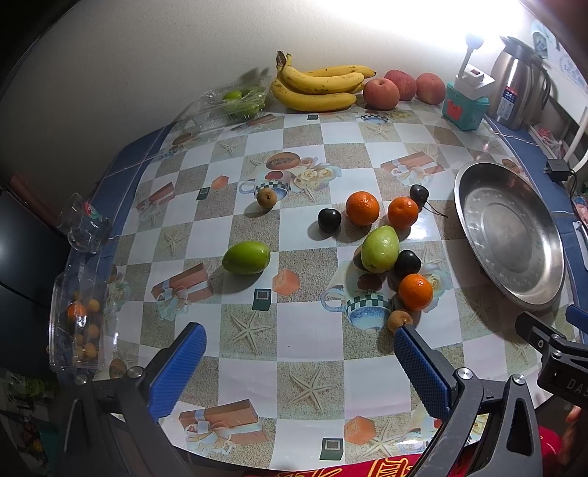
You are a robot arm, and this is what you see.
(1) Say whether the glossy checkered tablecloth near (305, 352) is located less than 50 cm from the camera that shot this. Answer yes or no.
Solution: yes
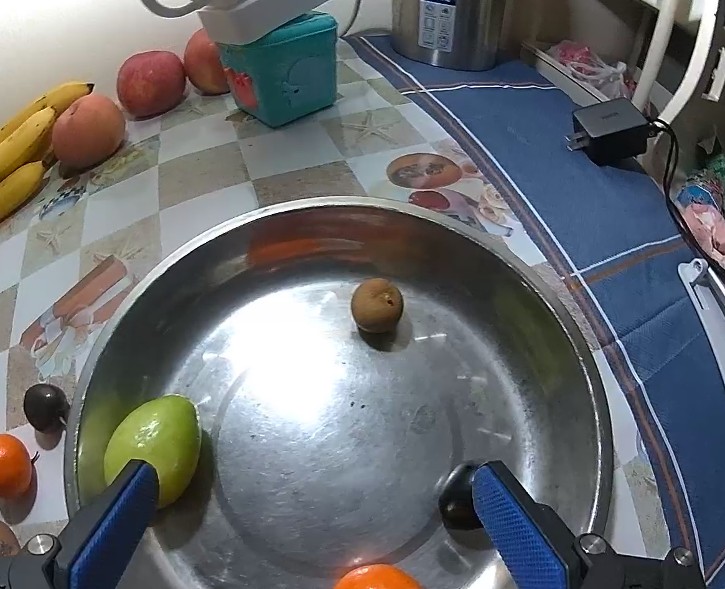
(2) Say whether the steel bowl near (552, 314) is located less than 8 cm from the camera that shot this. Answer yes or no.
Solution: no
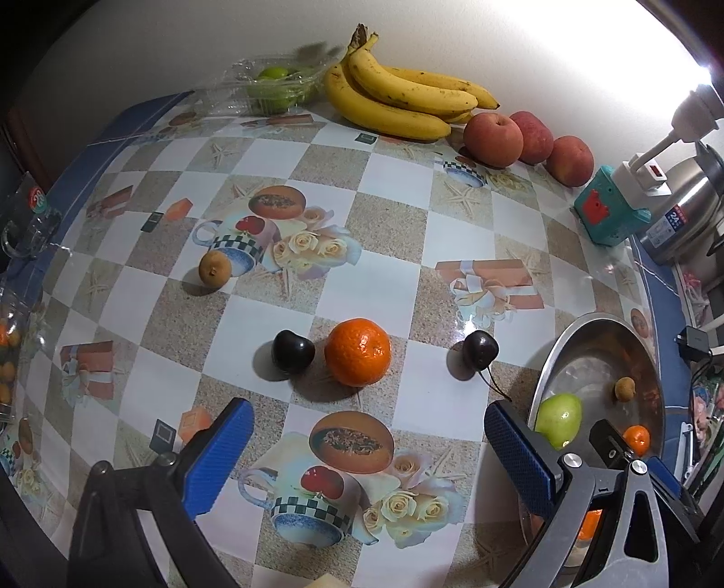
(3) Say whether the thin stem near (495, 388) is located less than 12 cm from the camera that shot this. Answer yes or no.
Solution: no
